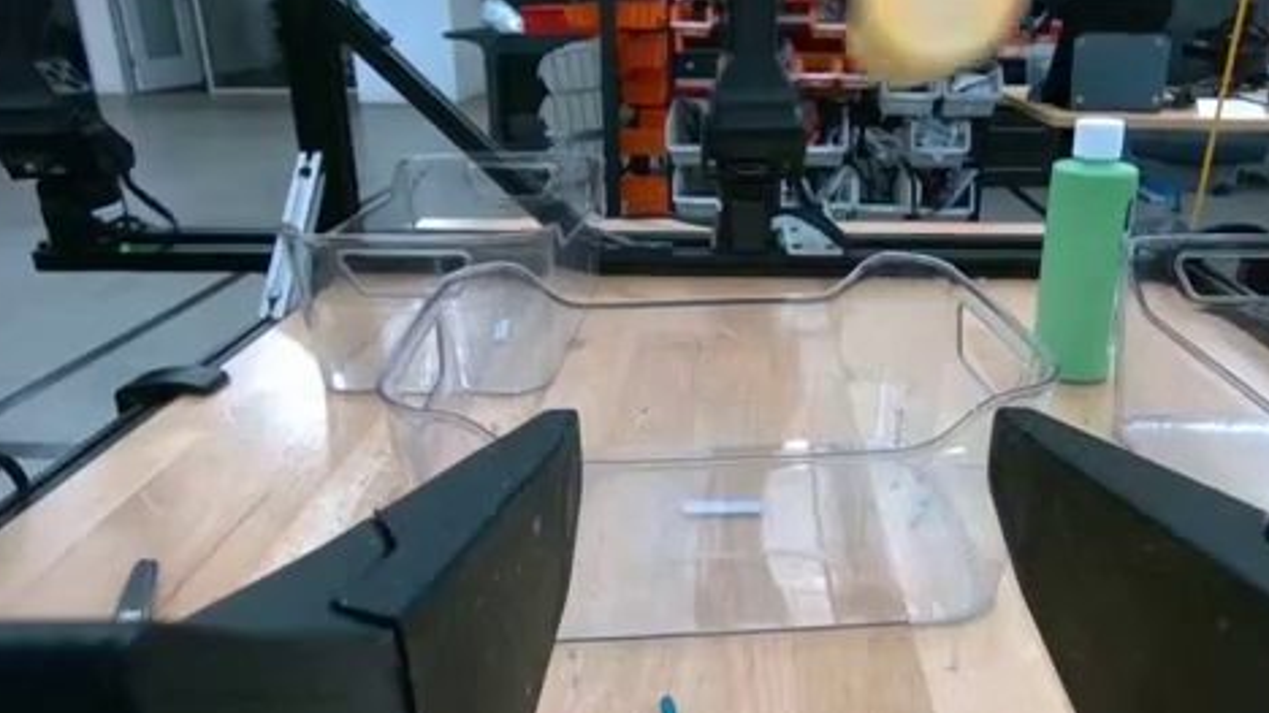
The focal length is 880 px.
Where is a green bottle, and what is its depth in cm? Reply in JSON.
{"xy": [1083, 248], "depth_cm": 53.3}
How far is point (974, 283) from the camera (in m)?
0.73
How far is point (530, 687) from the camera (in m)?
0.09
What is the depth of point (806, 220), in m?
0.80
